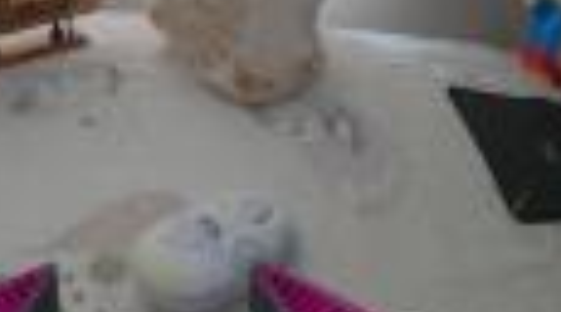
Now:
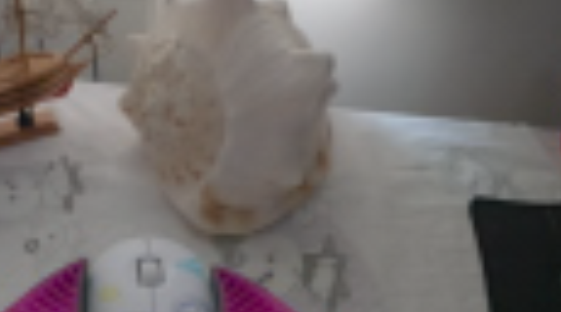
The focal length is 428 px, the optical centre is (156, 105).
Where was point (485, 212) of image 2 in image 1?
[461, 96]
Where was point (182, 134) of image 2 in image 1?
[212, 21]
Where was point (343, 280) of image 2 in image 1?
[359, 132]
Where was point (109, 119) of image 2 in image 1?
[131, 33]
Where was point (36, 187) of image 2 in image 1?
[79, 81]
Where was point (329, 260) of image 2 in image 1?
[344, 119]
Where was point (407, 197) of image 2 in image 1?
[393, 82]
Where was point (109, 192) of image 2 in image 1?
[147, 81]
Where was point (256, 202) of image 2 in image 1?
[277, 74]
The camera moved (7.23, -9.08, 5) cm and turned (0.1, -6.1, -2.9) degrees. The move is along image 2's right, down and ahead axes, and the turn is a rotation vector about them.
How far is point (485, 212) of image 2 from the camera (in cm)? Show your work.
In image 1: (461, 96)
Lens distortion: too large to triangulate
Estimated depth ≈ 29.6 cm
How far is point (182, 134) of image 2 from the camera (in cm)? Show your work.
In image 1: (212, 21)
Lens distortion: small
Corrected for the turn = (212, 21) rotated by (-0.1, 6.1, 2.9) degrees = (263, 24)
Parallax in y = 24 − 134 = -110 px
Pixels from centre = 24 − 105 = -81 px
Depth = (focal length × move down − pixels from centre × move ahead) ÷ parallax = (428 × (-9.08) − (-81) × 5) ÷ (-110) = (-3886.24 − (-405)) ÷ (-110) = -3481.24 ÷ (-110) = 31.6 cm
